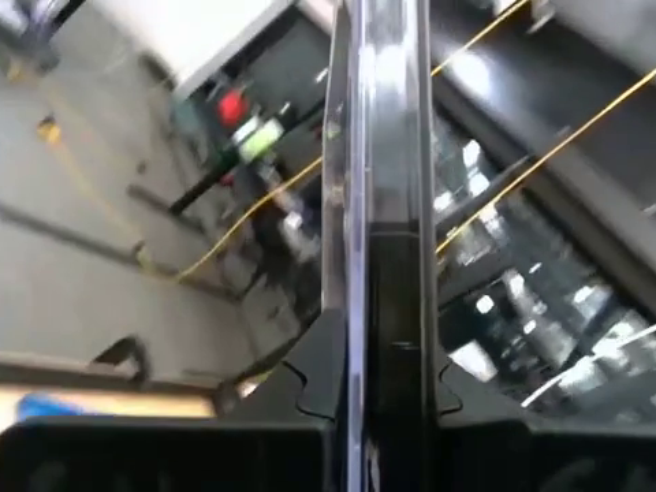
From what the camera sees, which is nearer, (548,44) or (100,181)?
(100,181)

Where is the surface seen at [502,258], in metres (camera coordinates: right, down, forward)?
(0.413, 0.032, 1.090)

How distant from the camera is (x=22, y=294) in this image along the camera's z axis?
170.1 cm

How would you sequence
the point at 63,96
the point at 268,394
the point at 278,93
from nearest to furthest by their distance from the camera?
the point at 268,394 < the point at 63,96 < the point at 278,93

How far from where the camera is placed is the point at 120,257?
2.45 meters

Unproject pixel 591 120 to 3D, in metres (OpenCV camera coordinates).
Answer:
(1.730, -0.825, 3.059)

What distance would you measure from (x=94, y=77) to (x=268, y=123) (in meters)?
2.18

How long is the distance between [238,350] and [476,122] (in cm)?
238.7

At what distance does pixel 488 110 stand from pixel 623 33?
2.985 ft

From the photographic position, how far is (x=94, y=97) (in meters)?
3.48

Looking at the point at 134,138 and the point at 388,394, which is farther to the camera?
the point at 134,138

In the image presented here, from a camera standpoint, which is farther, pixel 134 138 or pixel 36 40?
pixel 134 138

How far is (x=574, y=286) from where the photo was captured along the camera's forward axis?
9.759 feet

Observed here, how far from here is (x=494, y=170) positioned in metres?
3.26

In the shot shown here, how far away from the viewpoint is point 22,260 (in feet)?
5.94

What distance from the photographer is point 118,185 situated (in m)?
2.93

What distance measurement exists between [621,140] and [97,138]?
11.653 feet

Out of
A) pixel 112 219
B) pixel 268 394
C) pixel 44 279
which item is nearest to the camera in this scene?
pixel 268 394

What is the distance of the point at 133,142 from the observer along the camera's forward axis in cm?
356.7

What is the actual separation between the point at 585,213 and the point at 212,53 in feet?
10.42

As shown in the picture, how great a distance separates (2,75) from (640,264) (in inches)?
158.88

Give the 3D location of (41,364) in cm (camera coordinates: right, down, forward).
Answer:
(-31.4, 13.0, 45.6)

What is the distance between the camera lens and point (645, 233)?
2.81 metres
